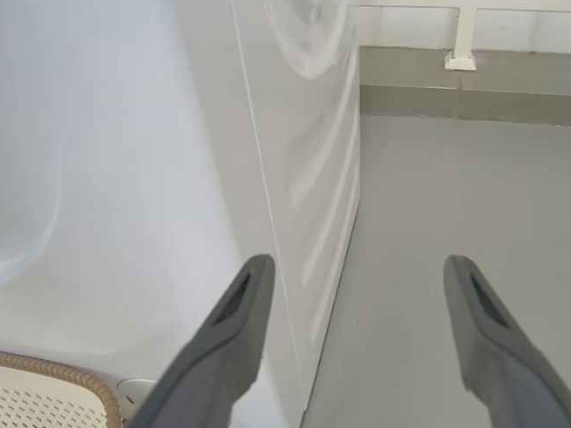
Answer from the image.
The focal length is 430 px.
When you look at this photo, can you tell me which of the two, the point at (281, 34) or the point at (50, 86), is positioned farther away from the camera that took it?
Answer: The point at (281, 34).
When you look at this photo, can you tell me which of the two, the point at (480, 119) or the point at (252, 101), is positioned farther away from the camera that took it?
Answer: The point at (480, 119).
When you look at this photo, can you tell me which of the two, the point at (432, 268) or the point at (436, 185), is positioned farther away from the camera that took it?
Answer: The point at (436, 185).
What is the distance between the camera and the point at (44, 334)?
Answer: 38.4 cm.
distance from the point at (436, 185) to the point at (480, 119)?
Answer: 29.9 cm.
